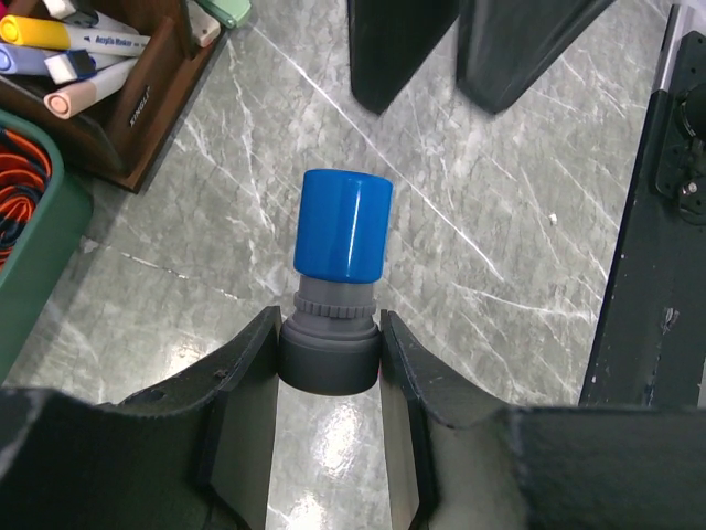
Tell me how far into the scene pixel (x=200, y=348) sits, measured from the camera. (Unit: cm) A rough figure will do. 31
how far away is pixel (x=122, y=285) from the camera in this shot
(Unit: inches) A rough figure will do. 12
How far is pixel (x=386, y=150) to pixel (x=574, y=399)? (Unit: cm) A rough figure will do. 27
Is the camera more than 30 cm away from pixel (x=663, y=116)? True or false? true
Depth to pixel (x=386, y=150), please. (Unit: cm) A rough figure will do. 37
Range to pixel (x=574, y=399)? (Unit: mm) 379
